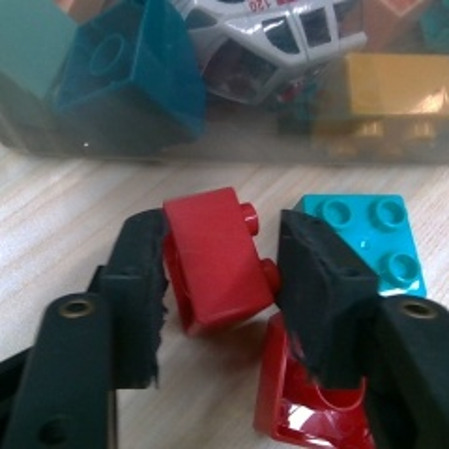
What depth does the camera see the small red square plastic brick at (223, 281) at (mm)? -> Approximately 92 mm.
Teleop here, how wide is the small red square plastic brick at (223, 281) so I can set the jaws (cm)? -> Best guess: 2.1 cm.
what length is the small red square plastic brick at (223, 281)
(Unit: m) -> About 0.033 m.
